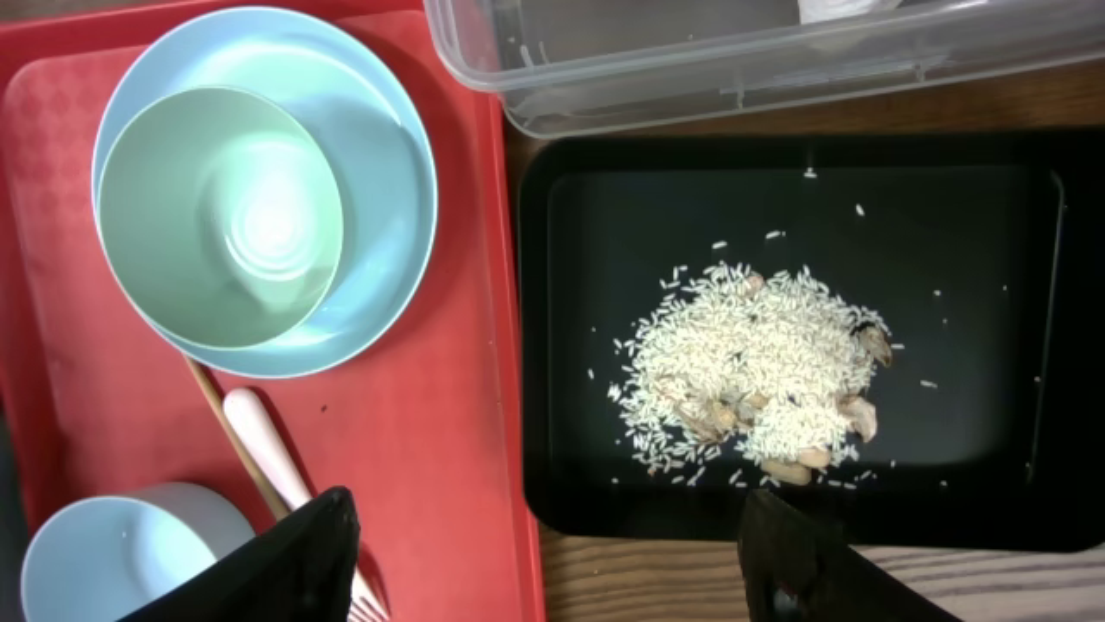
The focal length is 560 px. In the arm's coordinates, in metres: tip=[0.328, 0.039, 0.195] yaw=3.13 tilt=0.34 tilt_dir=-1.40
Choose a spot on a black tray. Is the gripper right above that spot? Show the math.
Black tray: at (587, 346)
Spot straight below the gripper: (573, 339)
Error right in the picture ≈ 0.007 m
Error up in the picture ≈ -0.003 m
Picture right, in the arm's axes = (cos(yaw), sin(yaw)) = (cos(3.13), sin(3.13)) = (-1.000, 0.012)
Picture up, in the arm's axes = (-sin(yaw), cos(yaw)) = (-0.012, -1.000)
Move = error right × picture right + error up × picture up = 0.007 × (-1.000, 0.012) + (-0.003) × (-0.012, -1.000) = (-0.007, 0.003) m
Goal = tip + move = (0.328, 0.039) + (-0.007, 0.003) = (0.321, 0.042) m
Distance to move = √((-0.007)² + 0.003²) = 0.008 m
Lined up (within 0.02 m)? 0.008 < 0.02, so yes
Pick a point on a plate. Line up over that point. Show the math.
Plate: at (389, 173)
Spot straight below the gripper: (573, 339)
Error right in the picture ≈ -0.096 m
Error up in the picture ≈ 0.085 m
Picture right, in the arm's axes = (cos(yaw), sin(yaw)) = (cos(3.13), sin(3.13)) = (-1.000, 0.012)
Picture up, in the arm's axes = (-sin(yaw), cos(yaw)) = (-0.012, -1.000)
Move = error right × picture right + error up × picture up = -0.096 × (-1.000, 0.012) + 0.085 × (-0.012, -1.000) = (0.095, -0.086) m
Goal = tip + move = (0.328, 0.039) + (0.095, -0.086) = (0.423, -0.047) m
Distance to move = √(0.095² + (-0.086)²) = 0.128 m
Lined up to begin with (within 0.02 m)? 0.128 ≥ 0.02, so no
